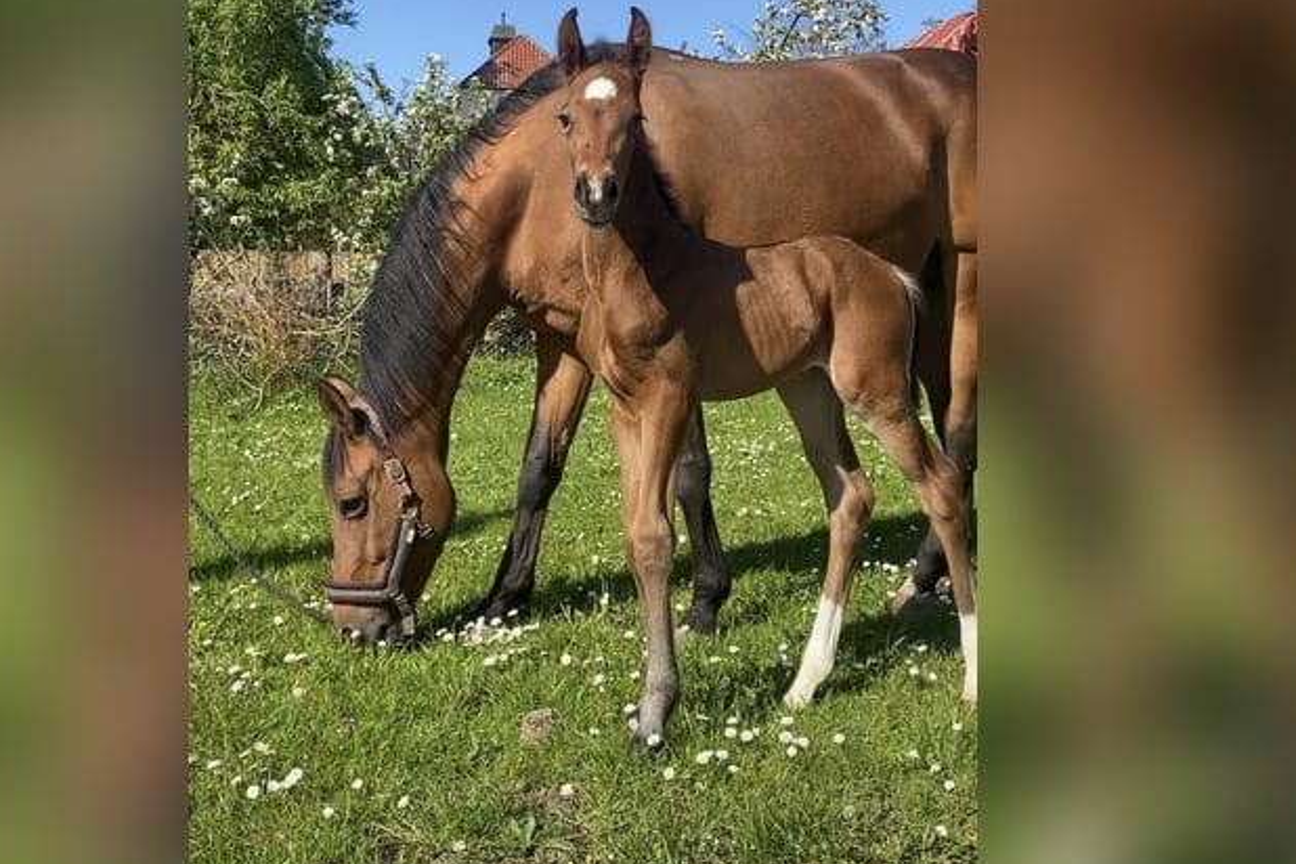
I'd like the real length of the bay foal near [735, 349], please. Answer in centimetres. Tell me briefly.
That's around 118 cm.

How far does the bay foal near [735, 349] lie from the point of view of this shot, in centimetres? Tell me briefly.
Close to 209 cm.

